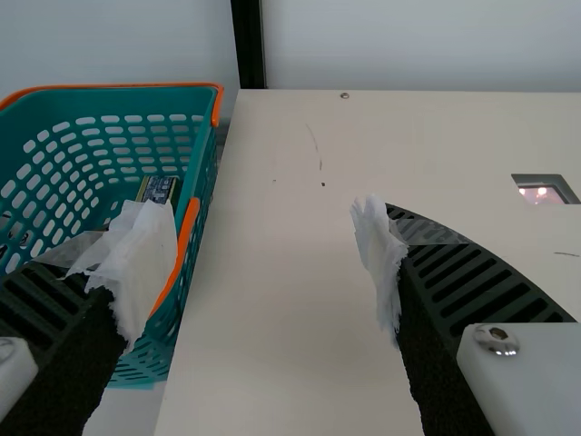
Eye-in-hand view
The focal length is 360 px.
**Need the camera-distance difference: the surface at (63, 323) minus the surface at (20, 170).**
-36.2 cm.

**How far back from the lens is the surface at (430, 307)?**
8.0 cm.

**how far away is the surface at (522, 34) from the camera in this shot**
54.8 cm.

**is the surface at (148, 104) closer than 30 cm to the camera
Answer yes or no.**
No.

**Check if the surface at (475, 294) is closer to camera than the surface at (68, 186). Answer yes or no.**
Yes.

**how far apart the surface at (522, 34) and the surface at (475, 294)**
63.8 cm.

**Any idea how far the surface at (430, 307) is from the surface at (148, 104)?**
53.0 cm.

